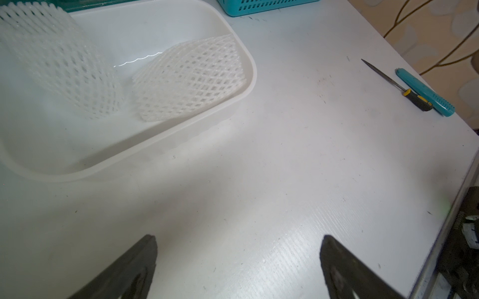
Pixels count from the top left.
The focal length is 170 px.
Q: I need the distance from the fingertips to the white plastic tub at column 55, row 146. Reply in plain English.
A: I'd put it at 22.9 cm.
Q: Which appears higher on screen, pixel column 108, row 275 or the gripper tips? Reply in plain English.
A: The gripper tips are higher in the image.
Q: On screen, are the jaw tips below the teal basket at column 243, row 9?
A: Yes.
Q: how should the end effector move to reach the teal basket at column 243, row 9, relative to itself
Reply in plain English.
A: 0.9 cm right, 16.4 cm up and 33.0 cm forward to get there.
